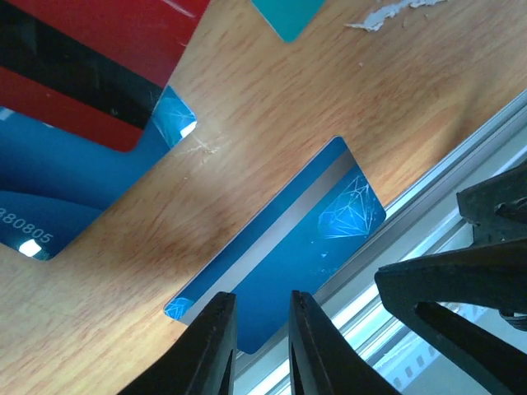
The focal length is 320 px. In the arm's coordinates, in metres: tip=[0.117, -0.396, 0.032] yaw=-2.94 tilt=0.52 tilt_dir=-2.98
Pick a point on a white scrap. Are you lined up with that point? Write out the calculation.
White scrap: at (374, 22)
Spot straight below the gripper: (231, 265)
Error right in the image ~ 0.049 m
Error up in the image ~ 0.077 m
Image right, in the arm's axes = (cos(yaw), sin(yaw)) = (cos(-2.94), sin(-2.94)) = (-0.980, -0.200)
Image up, in the arm's axes = (-sin(yaw), cos(yaw)) = (0.200, -0.980)
Move = error right * image right + error up * image up = 0.049 * (-0.980, -0.200) + 0.077 * (0.200, -0.980) = (-0.033, -0.085) m
Target = tip + move = (0.117, -0.396) + (-0.033, -0.085) = (0.084, -0.481) m
Distance to move = sqrt((-0.033)**2 + (-0.085)**2) = 0.091 m
Lined up (within 0.02 m)? 0.091 >= 0.02, so no
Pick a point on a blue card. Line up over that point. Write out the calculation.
Blue card: at (315, 224)
Spot straight below the gripper: (231, 265)
Error right in the image ~ 0.035 m
Error up in the image ~ 0.007 m
Image right, in the arm's axes = (cos(yaw), sin(yaw)) = (cos(-2.94), sin(-2.94)) = (-0.980, -0.200)
Image up, in the arm's axes = (-sin(yaw), cos(yaw)) = (0.200, -0.980)
Move = error right * image right + error up * image up = 0.035 * (-0.980, -0.200) + 0.007 * (0.200, -0.980) = (-0.033, -0.014) m
Target = tip + move = (0.117, -0.396) + (-0.033, -0.014) = (0.084, -0.410) m
Distance to move = sqrt((-0.033)**2 + (-0.014)**2) = 0.036 m
Lined up before moving (within 0.02 m)? 0.036 >= 0.02, so no
